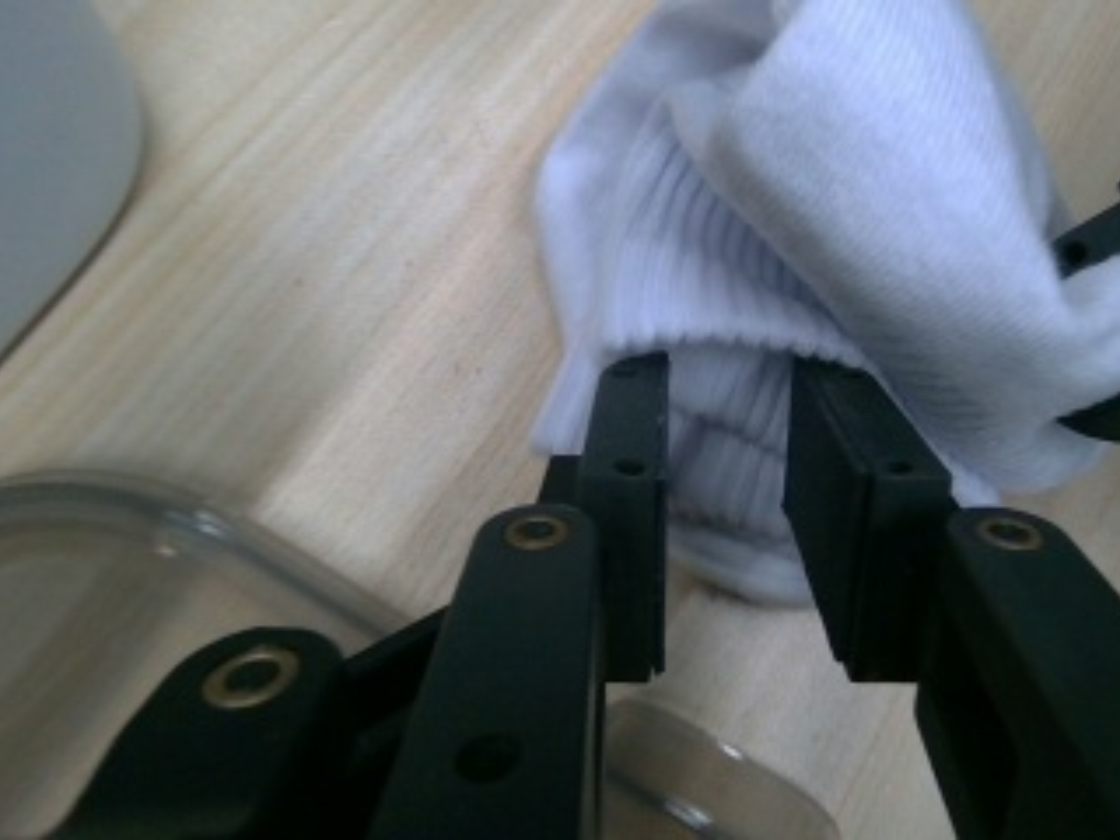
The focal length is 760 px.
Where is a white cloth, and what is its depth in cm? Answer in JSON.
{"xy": [799, 204], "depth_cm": 8.7}
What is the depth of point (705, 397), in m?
0.108
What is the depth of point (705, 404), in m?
0.108
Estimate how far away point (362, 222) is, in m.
0.130
